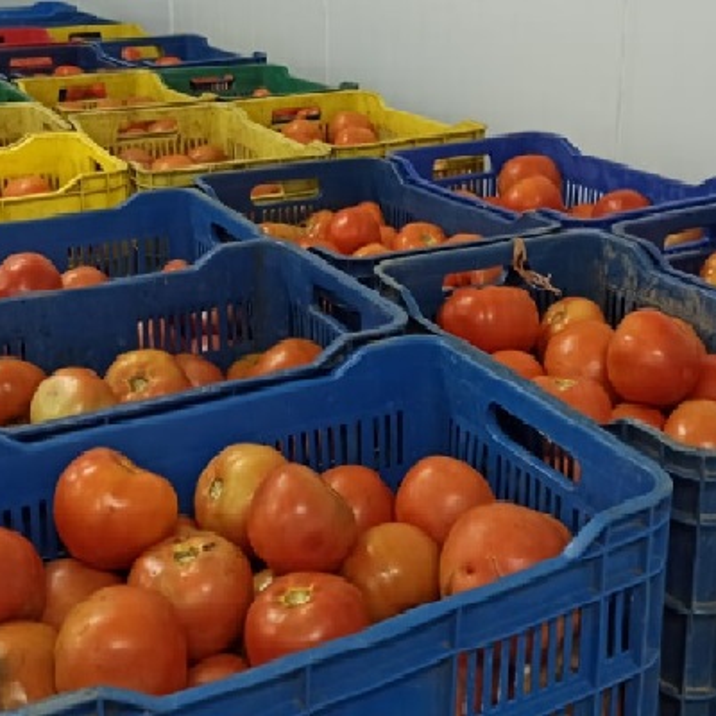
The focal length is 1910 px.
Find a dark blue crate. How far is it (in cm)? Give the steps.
Location: (358, 190)
Edges: (197, 183), (552, 226)
Size in pixels = √((552 - 197)² + (226 - 183)²) = 358 px
Actual size ≈ 49.1 cm
Depth = focal length · actual size / size in pixels = 1910 · 49.1 / 358 = 262.0 cm
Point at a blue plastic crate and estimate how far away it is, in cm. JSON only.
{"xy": [571, 169], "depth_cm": 272.5}
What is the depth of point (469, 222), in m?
2.468
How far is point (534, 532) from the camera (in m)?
1.753
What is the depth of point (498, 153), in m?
2.757
